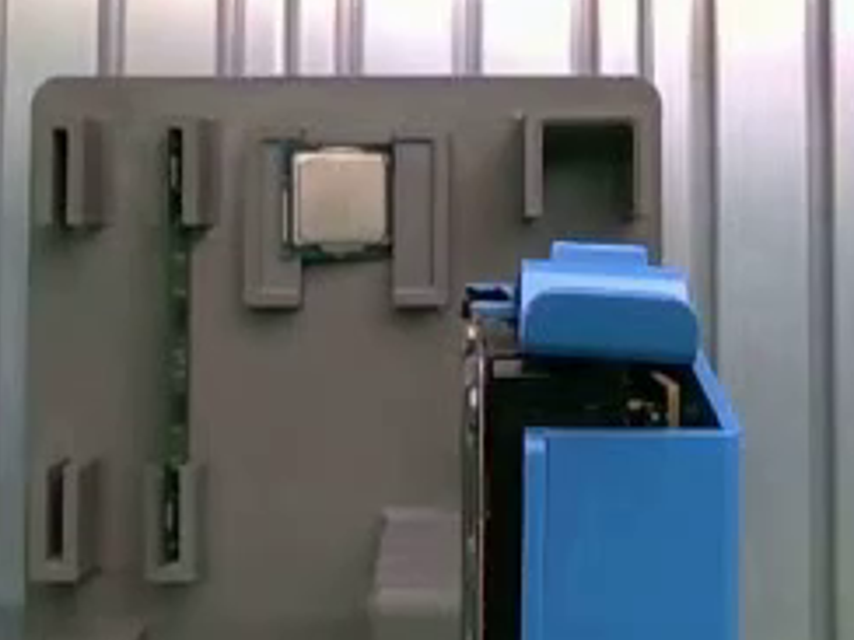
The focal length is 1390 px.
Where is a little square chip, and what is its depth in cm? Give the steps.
Location: (344, 201)
Opposite edges: (339, 148), (339, 257)
Size in pixels = 257 - 148 = 109 px
Real size ≈ 3.4 cm
Distance from the camera = focal length * real size / size in pixels = 1390 * 3.4 / 109 = 43.4 cm
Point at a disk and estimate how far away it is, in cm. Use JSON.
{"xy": [624, 515], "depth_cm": 12.4}
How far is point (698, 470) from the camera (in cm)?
12.5
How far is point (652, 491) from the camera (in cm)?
12.4
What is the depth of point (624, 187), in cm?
45.4
